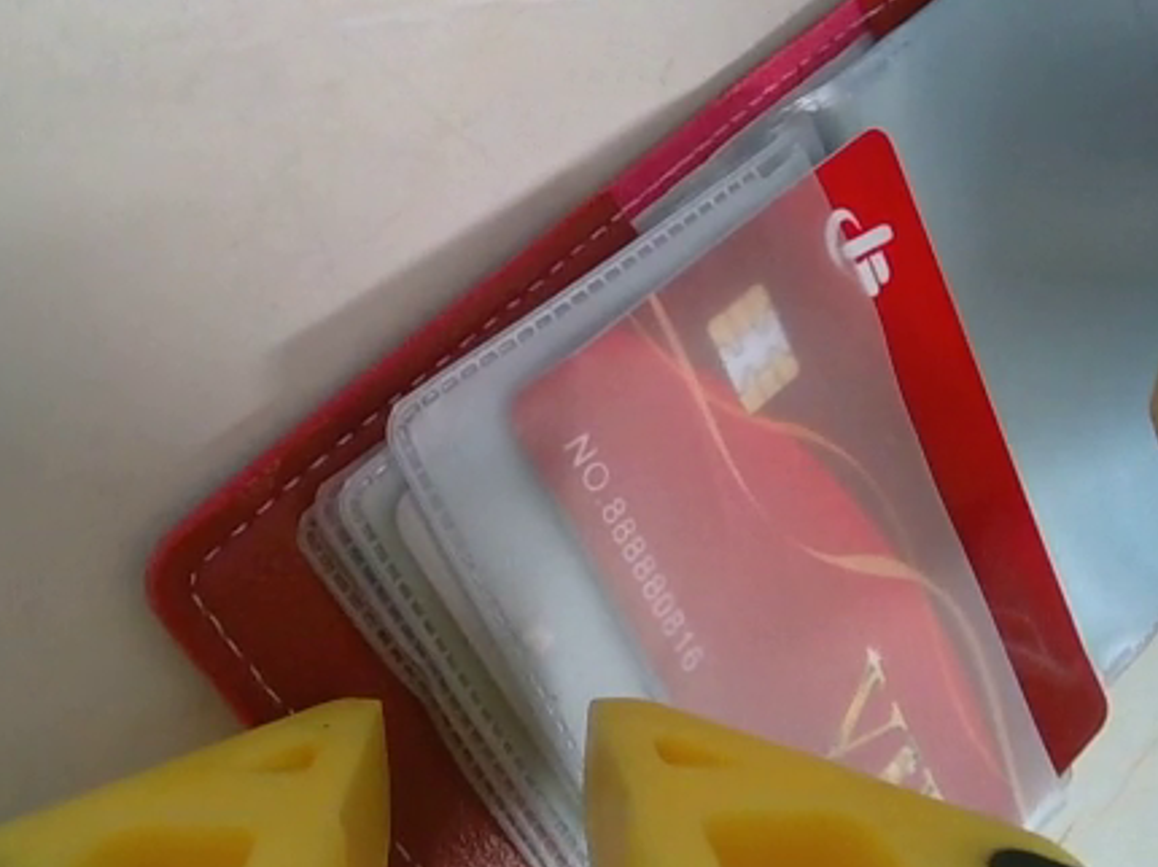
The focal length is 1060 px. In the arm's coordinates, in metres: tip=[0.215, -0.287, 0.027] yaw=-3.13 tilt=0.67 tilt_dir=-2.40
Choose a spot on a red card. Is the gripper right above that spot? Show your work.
Red card: pixel (793, 494)
Going straight down, the gripper lands at: (469, 738)
Error right in the image ≈ 0.036 m
Error up in the image ≈ 0.020 m
Image right, in the arm's axes = (cos(yaw), sin(yaw)) = (cos(-3.13), sin(-3.13)) = (-1.000, -0.012)
Image up, in the arm's axes = (-sin(yaw), cos(yaw)) = (0.012, -1.000)
Move = error right * image right + error up * image up = 0.036 * (-1.000, -0.012) + 0.020 * (0.012, -1.000) = (-0.036, -0.020) m
New position = tip + move = (0.215, -0.287) + (-0.036, -0.020) = (0.179, -0.307) m
Length of the move = sqrt((-0.036)^2 + (-0.020)^2) = 0.041 m
Lined up (within 0.02 m)? 0.041 >= 0.02, so no
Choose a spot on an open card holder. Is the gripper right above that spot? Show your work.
Open card holder: pixel (254, 601)
Going straight down, the gripper lands at: (469, 738)
Error right in the image ≈ -0.018 m
Error up in the image ≈ 0.014 m
Image right, in the arm's axes = (cos(yaw), sin(yaw)) = (cos(-3.13), sin(-3.13)) = (-1.000, -0.012)
Image up, in the arm's axes = (-sin(yaw), cos(yaw)) = (0.012, -1.000)
Move = error right * image right + error up * image up = -0.018 * (-1.000, -0.012) + 0.014 * (0.012, -1.000) = (0.018, -0.014) m
New position = tip + move = (0.215, -0.287) + (0.018, -0.014) = (0.233, -0.301) m
Length of the move = sqrt(0.018^2 + (-0.014)^2) = 0.023 m
Lined up (within 0.02 m)? 0.023 >= 0.02, so no
